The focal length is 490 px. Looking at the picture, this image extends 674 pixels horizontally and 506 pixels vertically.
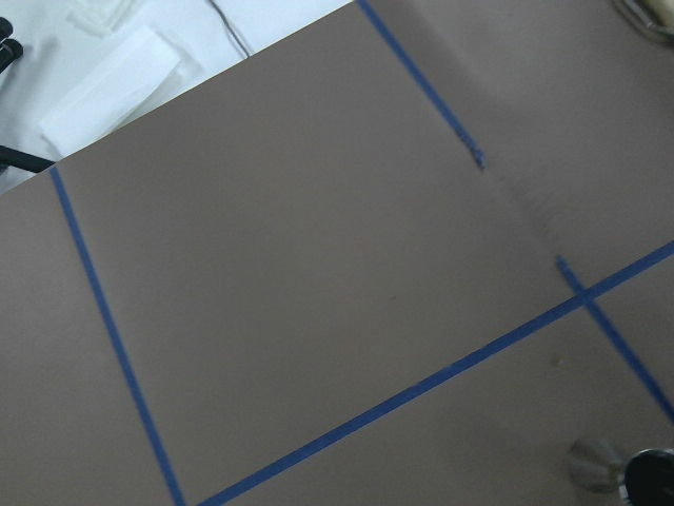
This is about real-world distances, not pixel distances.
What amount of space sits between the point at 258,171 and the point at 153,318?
18.2cm

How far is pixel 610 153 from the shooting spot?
45.5 centimetres

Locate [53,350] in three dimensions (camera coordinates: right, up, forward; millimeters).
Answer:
(-285, -95, 490)

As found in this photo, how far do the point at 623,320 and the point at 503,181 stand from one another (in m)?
0.160

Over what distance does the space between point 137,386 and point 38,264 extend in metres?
0.180

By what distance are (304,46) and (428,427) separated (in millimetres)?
412

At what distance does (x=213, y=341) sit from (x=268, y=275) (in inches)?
3.17

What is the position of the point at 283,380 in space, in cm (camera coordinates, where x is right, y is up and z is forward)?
(-4.9, -11.3, 44.7)

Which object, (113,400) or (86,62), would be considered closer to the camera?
(113,400)

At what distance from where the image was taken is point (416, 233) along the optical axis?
1.523 ft

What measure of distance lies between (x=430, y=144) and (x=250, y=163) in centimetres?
18.6

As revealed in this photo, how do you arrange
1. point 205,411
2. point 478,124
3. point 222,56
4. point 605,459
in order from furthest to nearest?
point 222,56
point 478,124
point 205,411
point 605,459

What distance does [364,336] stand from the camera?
44.5cm

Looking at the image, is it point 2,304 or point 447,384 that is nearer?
point 447,384

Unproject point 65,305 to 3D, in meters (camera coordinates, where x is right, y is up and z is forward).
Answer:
(-0.279, -0.051, 0.501)

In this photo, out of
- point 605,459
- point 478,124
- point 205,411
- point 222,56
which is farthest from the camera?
point 222,56

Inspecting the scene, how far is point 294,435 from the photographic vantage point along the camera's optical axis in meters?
0.432

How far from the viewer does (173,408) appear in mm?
455

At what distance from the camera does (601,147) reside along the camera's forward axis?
1.503 feet

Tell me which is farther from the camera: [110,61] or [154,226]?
[110,61]

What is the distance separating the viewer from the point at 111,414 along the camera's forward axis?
46.3 cm

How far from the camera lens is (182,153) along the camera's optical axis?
1.733ft

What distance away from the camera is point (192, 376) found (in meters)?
0.460
